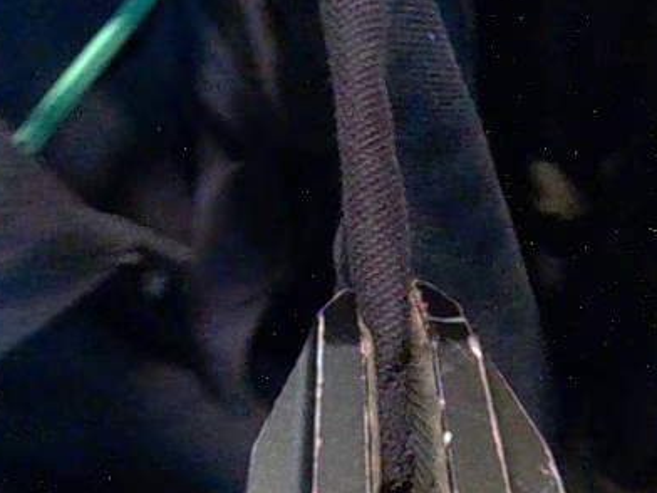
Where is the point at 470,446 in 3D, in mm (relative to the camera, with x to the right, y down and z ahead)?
(15, 21, 71)

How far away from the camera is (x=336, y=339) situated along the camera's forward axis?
8.3cm

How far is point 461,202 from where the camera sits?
124 millimetres

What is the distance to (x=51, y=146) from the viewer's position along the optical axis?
0.555 ft

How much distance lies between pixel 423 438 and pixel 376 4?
5.8 centimetres

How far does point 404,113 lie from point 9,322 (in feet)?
0.236

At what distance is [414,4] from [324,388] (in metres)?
0.059

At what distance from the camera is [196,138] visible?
7.53 inches

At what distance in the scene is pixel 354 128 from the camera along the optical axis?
92 mm

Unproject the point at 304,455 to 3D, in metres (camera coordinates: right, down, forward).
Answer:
(-0.002, 0.021, 0.070)

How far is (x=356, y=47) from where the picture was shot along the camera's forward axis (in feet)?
0.302

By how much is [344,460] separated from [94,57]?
137 mm

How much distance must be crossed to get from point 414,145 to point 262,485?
0.063 meters

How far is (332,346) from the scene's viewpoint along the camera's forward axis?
0.082m

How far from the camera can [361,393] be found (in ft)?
0.251

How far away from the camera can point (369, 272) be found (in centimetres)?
9.0

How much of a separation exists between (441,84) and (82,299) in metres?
0.073

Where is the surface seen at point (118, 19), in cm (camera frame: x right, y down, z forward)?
(-5.4, -5.9, 17.6)
